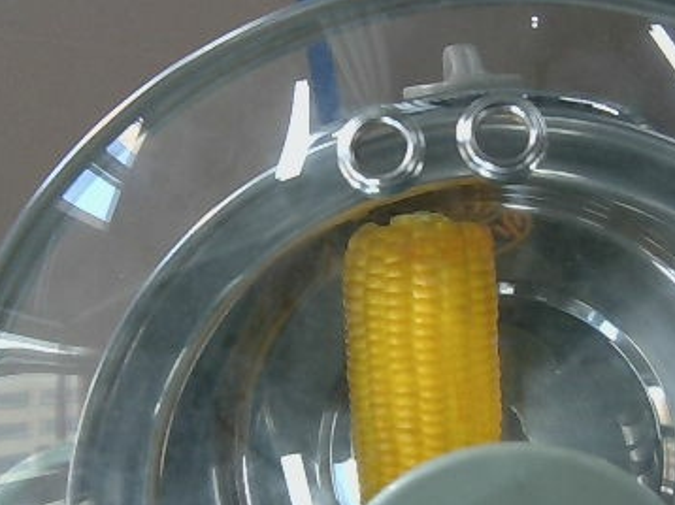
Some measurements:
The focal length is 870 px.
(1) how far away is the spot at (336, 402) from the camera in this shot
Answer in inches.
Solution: It's about 11 inches away.
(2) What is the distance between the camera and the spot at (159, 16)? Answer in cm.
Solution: Looks like 37 centimeters.
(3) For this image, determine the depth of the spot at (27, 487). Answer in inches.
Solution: That's 9 inches.
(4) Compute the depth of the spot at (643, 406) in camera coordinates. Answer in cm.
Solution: Close to 29 centimeters.
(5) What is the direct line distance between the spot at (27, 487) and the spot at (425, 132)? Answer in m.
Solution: Best guess: 0.13 meters.
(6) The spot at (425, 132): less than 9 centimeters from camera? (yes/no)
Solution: no
